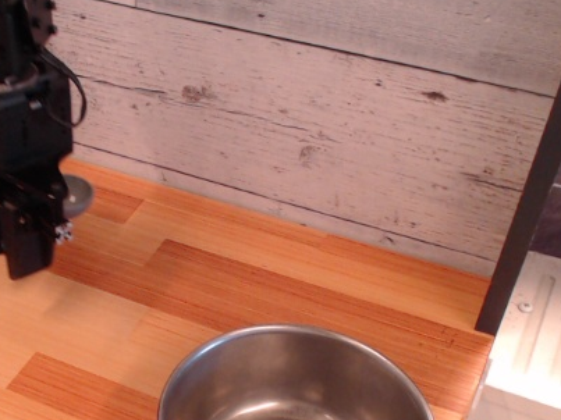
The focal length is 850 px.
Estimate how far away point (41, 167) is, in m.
0.431
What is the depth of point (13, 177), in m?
0.426
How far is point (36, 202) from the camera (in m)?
0.435
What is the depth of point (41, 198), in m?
0.436
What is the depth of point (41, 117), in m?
0.430
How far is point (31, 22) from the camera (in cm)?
39.4
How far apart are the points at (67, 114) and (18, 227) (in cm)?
6.4
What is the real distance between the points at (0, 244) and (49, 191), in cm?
8.7
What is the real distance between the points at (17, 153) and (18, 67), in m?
0.044
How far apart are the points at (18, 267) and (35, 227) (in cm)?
2.6
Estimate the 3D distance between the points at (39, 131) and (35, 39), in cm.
4.8
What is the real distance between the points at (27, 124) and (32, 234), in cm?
5.6
